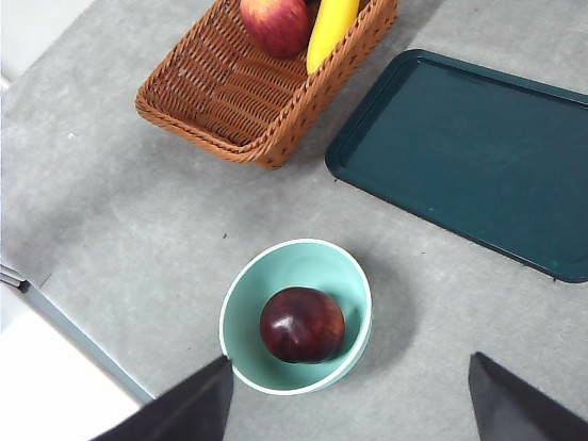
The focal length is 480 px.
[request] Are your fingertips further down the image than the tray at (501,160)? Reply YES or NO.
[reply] YES.
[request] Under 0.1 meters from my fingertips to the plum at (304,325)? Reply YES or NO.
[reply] NO.
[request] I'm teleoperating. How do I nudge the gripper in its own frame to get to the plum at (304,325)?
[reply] 0.033 meters left, 0.101 meters down and 0.199 meters forward.
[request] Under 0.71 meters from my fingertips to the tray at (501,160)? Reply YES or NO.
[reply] YES.
